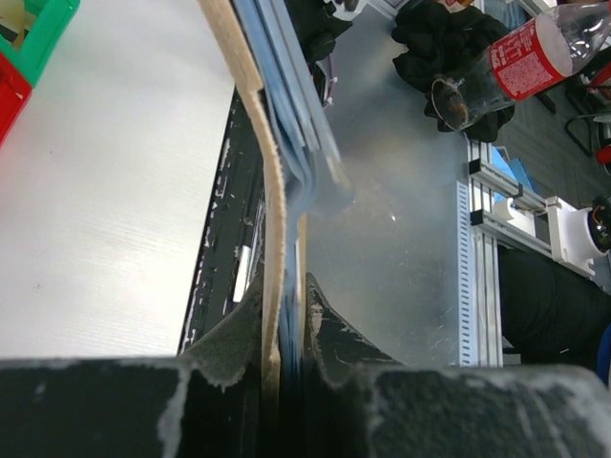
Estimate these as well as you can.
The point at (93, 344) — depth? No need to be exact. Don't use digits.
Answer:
Thirty-eight centimetres.
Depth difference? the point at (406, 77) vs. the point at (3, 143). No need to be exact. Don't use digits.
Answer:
Forty-two centimetres.
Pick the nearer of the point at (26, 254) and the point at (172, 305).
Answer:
The point at (26, 254).
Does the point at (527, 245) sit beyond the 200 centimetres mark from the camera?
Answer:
No.
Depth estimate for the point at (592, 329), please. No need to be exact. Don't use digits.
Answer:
Ninety-one centimetres.
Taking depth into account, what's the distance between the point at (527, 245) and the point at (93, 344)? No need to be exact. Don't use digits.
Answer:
Eighty-two centimetres.
